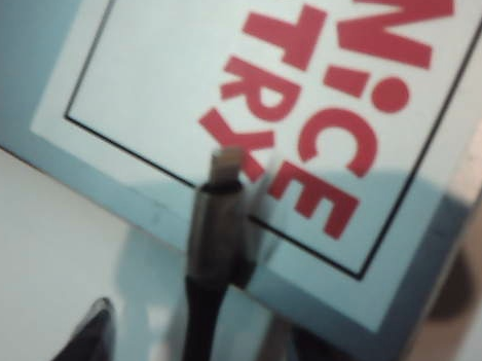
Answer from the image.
TCP line-up move for the white rectangular sticker @ (317, 63): 2 cm right, 5 cm up.
the white rectangular sticker @ (317, 63) offset from the fingertips along pointing direction: 2 cm.
